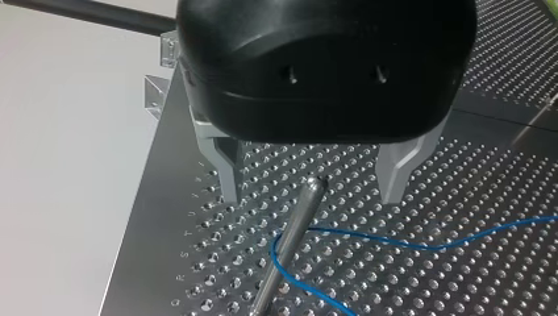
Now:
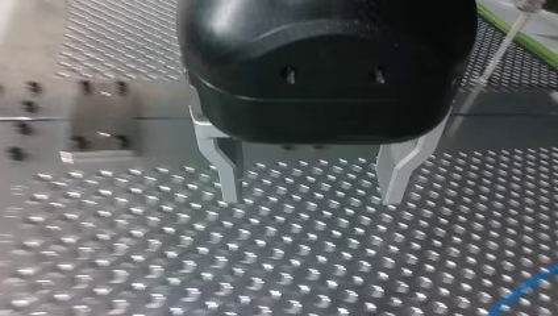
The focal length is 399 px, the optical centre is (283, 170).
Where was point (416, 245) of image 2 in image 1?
[449, 197]
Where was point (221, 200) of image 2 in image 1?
hidden
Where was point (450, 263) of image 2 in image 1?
[469, 214]
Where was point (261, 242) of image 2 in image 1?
[346, 166]
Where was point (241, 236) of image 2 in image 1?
[334, 159]
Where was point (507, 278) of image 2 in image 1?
[508, 235]
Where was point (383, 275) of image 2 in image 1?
[420, 206]
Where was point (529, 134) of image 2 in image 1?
out of view
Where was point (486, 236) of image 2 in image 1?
[504, 207]
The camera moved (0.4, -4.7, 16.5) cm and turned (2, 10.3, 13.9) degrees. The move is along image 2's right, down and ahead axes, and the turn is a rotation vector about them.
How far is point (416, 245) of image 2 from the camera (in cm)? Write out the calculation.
In image 1: (449, 197)
Lens distortion: small
Without the rotation = (449, 197) rotated by (-2, -10.3, -13.9) degrees = (374, 179)
Parallax in y = 179 − 245 = -66 px
Pixels from centre = 179 − 170 = 9 px
Depth = (focal length × move down − pixels from centre × move ahead) ÷ parallax = (399 × (-4.7) − 9 × 16.5) ÷ (-66) = (-1875.3 − 148.5) ÷ (-66) = -2023.8 ÷ (-66) = 30.7 cm
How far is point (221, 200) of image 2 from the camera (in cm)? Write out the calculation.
In image 1: hidden, so can't triangulate
Depth ≈ 30.1 cm
